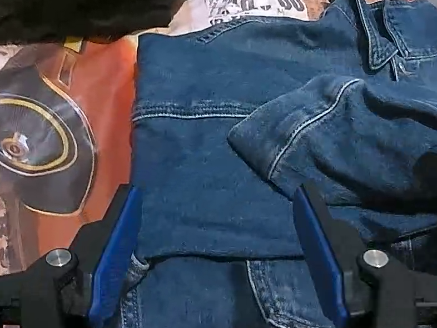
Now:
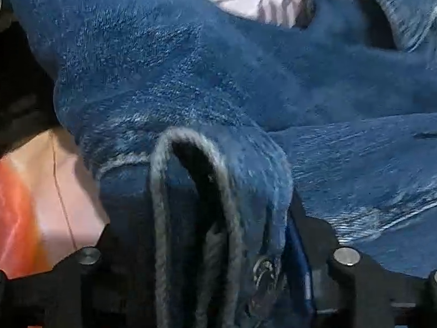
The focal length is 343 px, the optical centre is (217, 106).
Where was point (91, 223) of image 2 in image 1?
hidden
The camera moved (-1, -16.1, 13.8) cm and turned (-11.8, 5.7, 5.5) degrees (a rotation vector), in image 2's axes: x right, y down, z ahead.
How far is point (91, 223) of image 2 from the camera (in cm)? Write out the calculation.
In image 1: hidden, so can't triangulate
Estimated depth ≈ 16.8 cm
